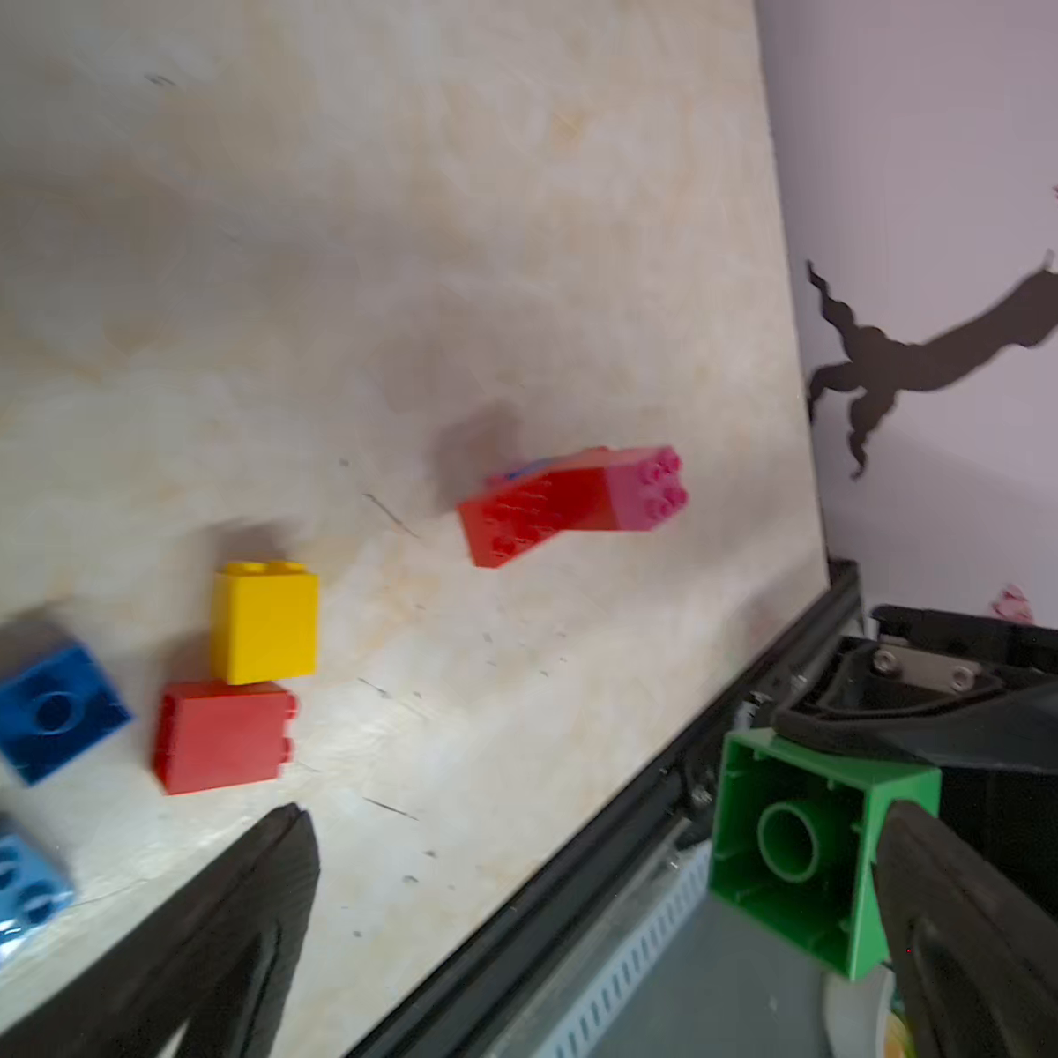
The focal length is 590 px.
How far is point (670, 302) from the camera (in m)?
0.487
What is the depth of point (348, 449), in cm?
29.0
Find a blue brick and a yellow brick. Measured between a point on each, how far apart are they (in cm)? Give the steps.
Blue brick: pixel (55, 707), depth: about 19.6 cm
Yellow brick: pixel (266, 592), depth: about 23.3 cm
Difference in the image plane: about 5.9 cm
Depth difference = 23.3 - 19.6 = 3.7 cm
Distance = sqrt(difference in the image plane^2 + depth difference^2) = sqrt(5.9^2 + 3.7^2) = 7.0 cm
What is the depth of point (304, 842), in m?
0.091
